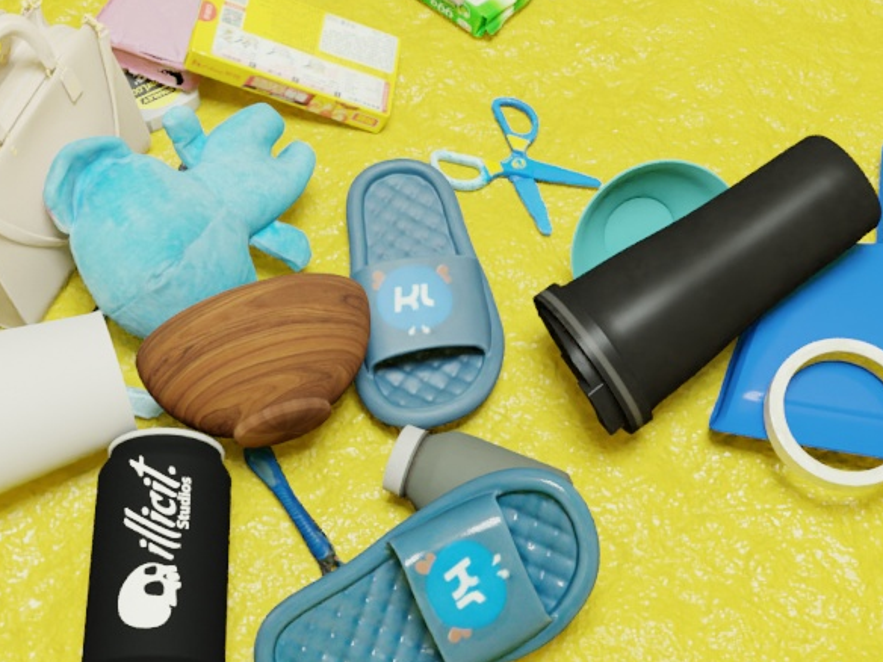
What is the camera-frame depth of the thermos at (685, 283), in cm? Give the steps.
Edges: (571, 371), (876, 193)
Actual size across the line of sight ≈ 22.2 cm
Apparent size = √((876 - 571)² + (371 - 193)²) = 353 px
Focal length ≈ 1390 px
Depth = focal length · actual size / apparent size = 1390 · 22.2 / 353 = 87.4 cm
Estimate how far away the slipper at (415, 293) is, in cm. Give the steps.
Edges: (416, 160), (431, 430)
Actual size across the line of sight ≈ 18.1 cm
Apparent size = √((431 - 416)² + (430 - 160)²) = 270 px
Depth = focal length · actual size / apparent size = 1390 · 18.1 / 270 = 93.2 cm
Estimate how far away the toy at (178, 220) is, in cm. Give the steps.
Edges: (73, 258), (313, 151)
Actual size across the line of sight ≈ 17.5 cm
Apparent size = √((313 - 73)² + (258 - 151)²) = 263 px
Depth = focal length · actual size / apparent size = 1390 · 17.5 / 263 = 92.5 cm
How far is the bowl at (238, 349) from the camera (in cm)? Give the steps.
Edges: (135, 359), (364, 359)
Actual size across the line of sight ≈ 13.8 cm
Apparent size = 364 - 135 = 229 px
Depth = focal length · actual size / apparent size = 1390 · 13.8 / 229 = 83.8 cm
